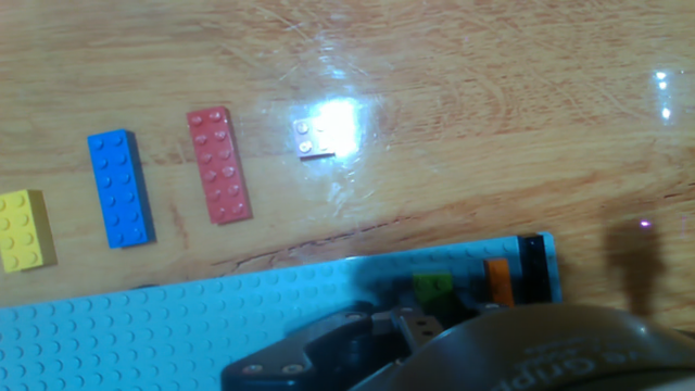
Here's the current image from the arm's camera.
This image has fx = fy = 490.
What is the depth value of pixel [191, 77]?

21.6 cm

What depth would a depth sensor at the camera report for pixel [451, 88]?

21.8 cm

What's the depth to pixel [280, 243]?

21.7 cm

What's the as-the-crow-flies distance from pixel [595, 274] to pixel [109, 37]?

23.9 cm

